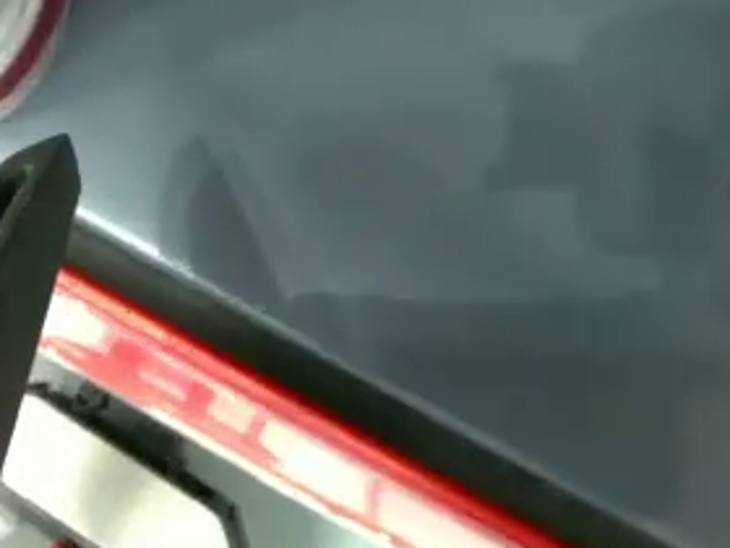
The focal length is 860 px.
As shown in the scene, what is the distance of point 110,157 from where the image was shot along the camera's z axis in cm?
16.2

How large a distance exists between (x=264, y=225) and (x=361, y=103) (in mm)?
30

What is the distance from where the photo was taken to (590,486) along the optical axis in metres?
0.159

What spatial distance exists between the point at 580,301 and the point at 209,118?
0.256 feet

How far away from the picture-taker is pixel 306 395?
0.530 feet

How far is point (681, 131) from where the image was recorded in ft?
0.548

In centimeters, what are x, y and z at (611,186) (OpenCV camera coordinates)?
(4.7, -1.7, 16.5)

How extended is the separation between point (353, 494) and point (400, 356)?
0.086 ft

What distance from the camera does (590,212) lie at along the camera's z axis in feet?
0.540

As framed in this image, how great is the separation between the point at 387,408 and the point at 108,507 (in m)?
0.813

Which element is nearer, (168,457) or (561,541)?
(561,541)

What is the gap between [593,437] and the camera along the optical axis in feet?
0.525

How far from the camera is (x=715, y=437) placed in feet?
0.527

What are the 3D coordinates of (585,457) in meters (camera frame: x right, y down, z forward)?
(0.039, 0.033, 0.160)

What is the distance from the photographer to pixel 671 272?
164 millimetres

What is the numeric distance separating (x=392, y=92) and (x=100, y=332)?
0.072 m

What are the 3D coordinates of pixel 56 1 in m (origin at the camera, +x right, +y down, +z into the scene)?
(-0.057, -0.050, 0.154)

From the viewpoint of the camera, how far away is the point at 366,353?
0.161 metres

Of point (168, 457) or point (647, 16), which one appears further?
point (168, 457)

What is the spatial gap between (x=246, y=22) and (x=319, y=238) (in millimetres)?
46

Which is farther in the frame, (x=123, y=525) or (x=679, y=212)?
(x=123, y=525)
